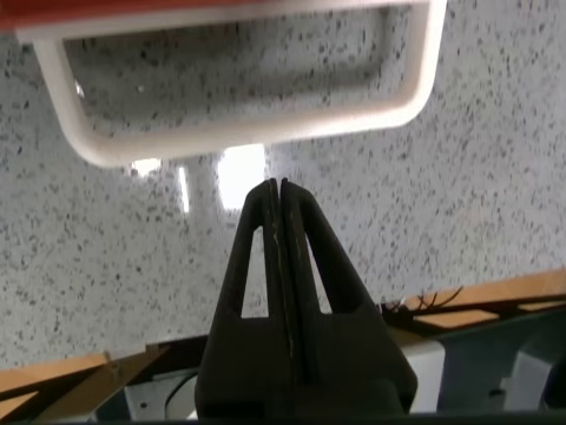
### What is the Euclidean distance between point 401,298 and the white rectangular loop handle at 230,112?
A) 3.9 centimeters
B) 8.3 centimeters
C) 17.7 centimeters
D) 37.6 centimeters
C

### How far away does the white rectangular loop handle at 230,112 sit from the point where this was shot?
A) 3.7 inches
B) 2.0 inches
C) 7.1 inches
C

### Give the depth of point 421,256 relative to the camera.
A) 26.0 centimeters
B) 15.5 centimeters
A

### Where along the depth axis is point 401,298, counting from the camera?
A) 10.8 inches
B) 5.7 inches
A

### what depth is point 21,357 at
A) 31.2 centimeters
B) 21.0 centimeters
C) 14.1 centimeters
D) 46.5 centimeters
B

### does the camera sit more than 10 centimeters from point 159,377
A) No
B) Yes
B

